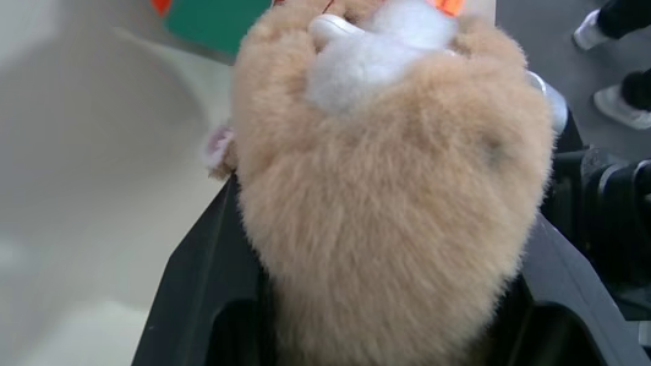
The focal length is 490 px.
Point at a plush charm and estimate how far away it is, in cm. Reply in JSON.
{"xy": [389, 142], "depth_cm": 5.8}
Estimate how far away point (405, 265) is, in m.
0.056
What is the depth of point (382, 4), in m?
0.085
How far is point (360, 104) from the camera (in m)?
0.061
